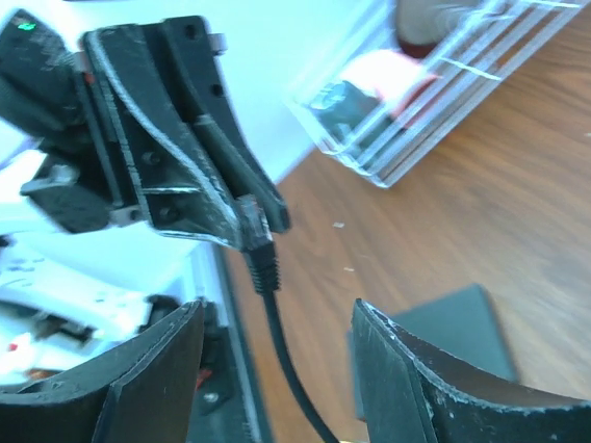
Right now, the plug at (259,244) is 3 cm from the gripper tips.
